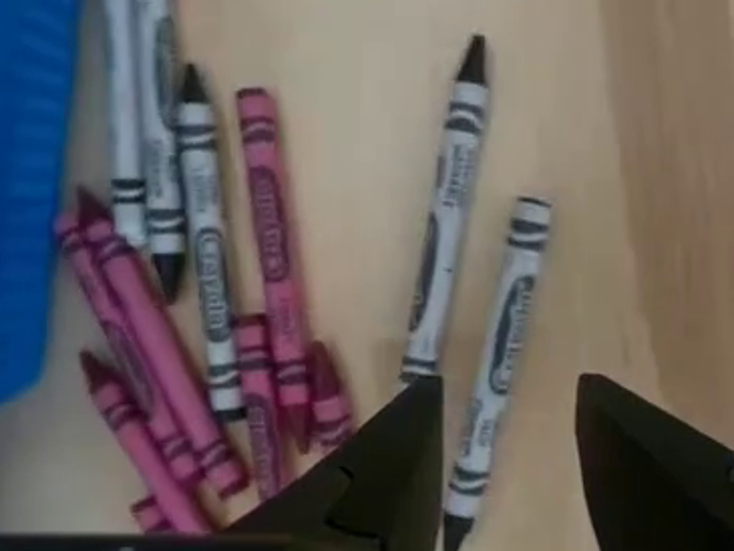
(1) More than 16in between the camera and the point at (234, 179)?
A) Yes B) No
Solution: B
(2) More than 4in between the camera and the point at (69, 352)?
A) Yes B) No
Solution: A
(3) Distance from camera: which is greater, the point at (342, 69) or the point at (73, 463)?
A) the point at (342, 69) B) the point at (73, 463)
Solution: B
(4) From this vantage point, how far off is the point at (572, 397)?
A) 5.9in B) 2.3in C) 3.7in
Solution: A
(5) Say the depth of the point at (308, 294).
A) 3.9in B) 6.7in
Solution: B
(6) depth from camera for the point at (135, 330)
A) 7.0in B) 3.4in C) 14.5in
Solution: A
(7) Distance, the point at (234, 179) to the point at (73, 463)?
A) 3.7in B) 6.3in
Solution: A
